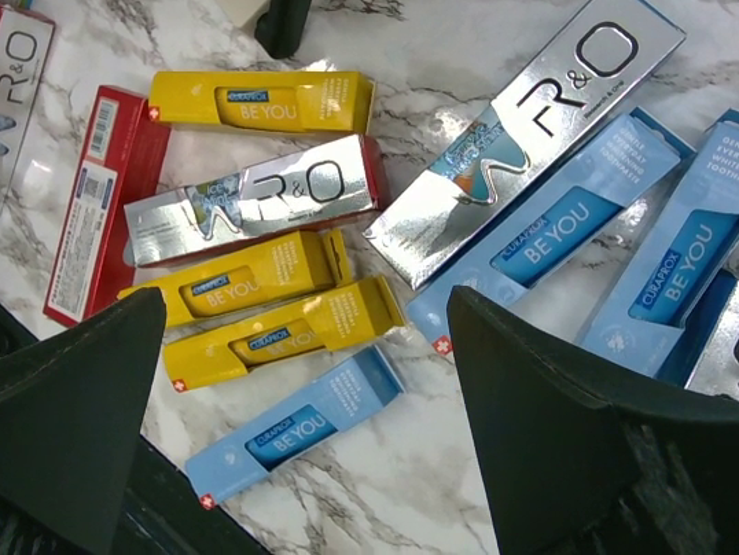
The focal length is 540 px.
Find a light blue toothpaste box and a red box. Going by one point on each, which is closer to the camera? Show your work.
Light blue toothpaste box: at (631, 155), depth ≈ 27.1 cm
Red box: at (124, 146), depth ≈ 39.2 cm
Depths: 27.1 < 39.2
Answer: light blue toothpaste box
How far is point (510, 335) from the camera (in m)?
0.103
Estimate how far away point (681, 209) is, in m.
0.261
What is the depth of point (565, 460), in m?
0.077
